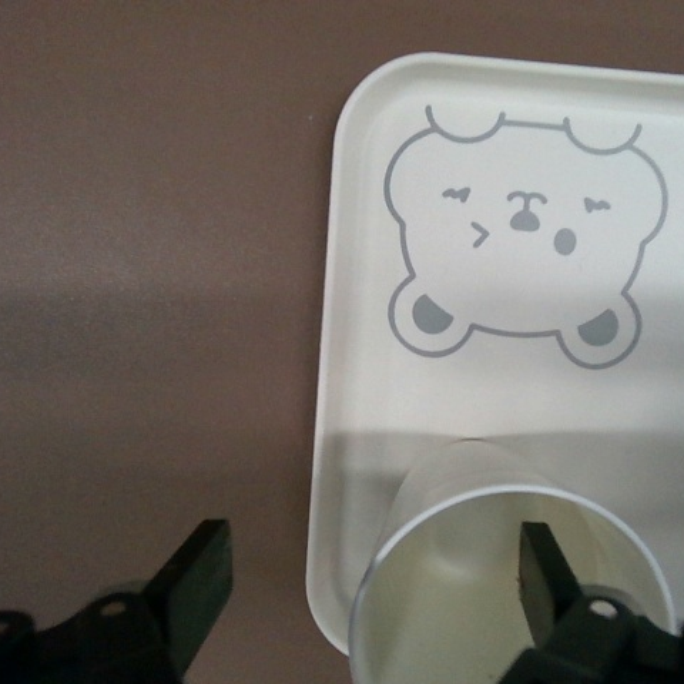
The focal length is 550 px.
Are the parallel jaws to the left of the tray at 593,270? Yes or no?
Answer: yes
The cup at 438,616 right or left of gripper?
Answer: right
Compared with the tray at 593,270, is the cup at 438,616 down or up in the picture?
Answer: down
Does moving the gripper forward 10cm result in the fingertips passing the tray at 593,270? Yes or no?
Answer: yes
